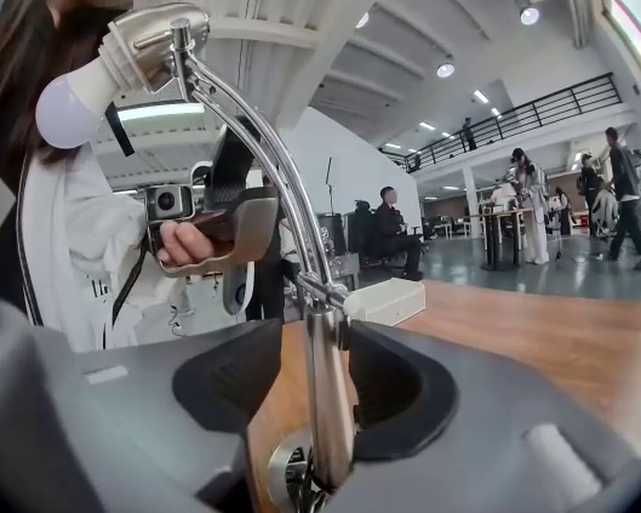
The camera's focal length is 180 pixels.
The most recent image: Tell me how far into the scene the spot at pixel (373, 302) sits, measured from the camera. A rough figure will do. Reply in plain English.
About 495 mm from the camera.
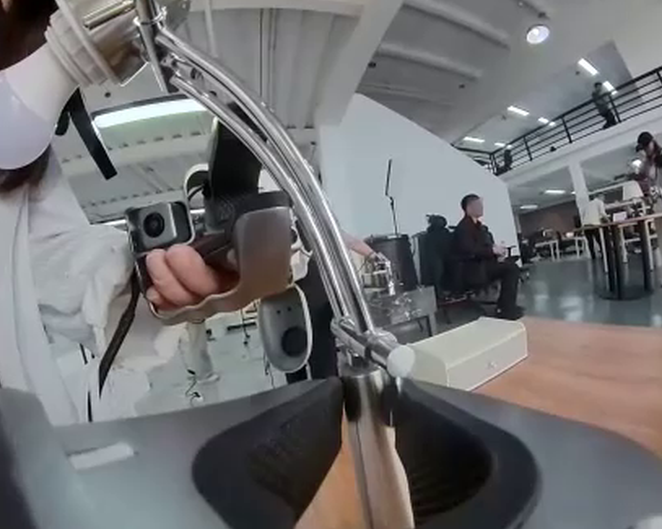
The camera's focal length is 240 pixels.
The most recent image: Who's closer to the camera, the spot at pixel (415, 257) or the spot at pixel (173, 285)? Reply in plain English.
The closer one is the spot at pixel (173, 285).
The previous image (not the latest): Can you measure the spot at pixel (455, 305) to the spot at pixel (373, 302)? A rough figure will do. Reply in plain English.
Somewhere around 300 mm.
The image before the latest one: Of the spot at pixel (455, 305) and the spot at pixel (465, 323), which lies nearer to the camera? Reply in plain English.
The spot at pixel (465, 323) sits closer.
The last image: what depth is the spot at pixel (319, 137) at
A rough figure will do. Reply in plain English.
I'd say 2596 mm.
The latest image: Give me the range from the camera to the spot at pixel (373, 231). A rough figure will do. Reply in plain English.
Somewhere near 2994 mm.
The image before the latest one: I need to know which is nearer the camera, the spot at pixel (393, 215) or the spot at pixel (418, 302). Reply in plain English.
The spot at pixel (418, 302) is nearer.
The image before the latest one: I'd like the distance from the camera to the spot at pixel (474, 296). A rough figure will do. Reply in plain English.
548 mm, roughly.
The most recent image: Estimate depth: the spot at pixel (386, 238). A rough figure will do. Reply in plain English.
Somewhere near 2841 mm.
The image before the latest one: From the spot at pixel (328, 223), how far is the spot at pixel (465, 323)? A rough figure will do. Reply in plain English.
approx 2575 mm
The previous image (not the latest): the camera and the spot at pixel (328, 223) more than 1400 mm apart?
yes
